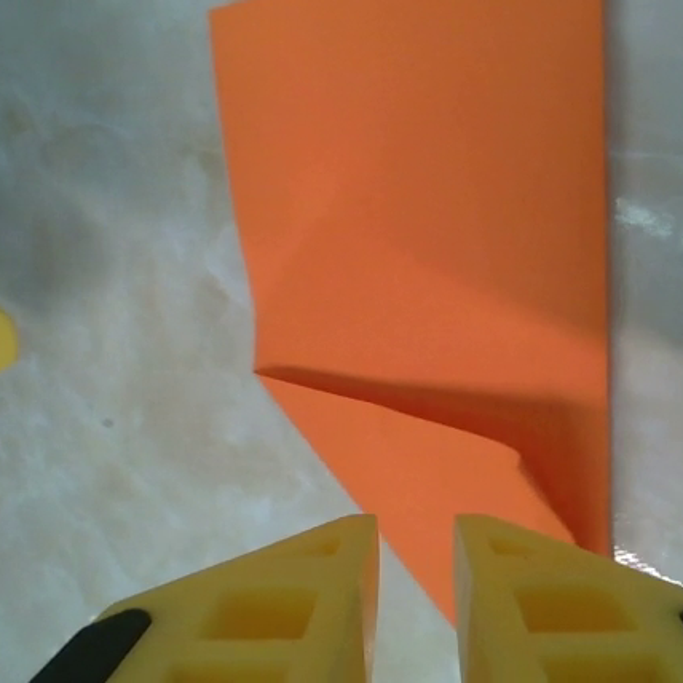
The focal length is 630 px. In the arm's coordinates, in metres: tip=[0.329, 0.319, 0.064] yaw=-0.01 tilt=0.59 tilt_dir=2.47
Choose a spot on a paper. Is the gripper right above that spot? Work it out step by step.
Paper: pixel (410, 99)
Spot straight below the gripper: (530, 440)
Error right in the image ≈ -0.029 m
Error up in the image ≈ 0.078 m
Image right, in the arm's axes = (cos(yaw), sin(yaw)) = (cos(-0.01), sin(-0.01)) = (1.000, -0.010)
Image up, in the arm's axes = (-sin(yaw), cos(yaw)) = (0.010, 1.000)
Move = error right · image right + error up · image up = -0.029 · (1.000, -0.010) + 0.078 · (0.010, 1.000) = (-0.028, 0.078) m
Goal = tip + move = (0.329, 0.319) + (-0.028, 0.078) = (0.301, 0.397) m
Distance to move = √((-0.028)² + 0.078²) = 0.083 m
Lined up (within 0.02 m)? 0.083 ≥ 0.02, so no
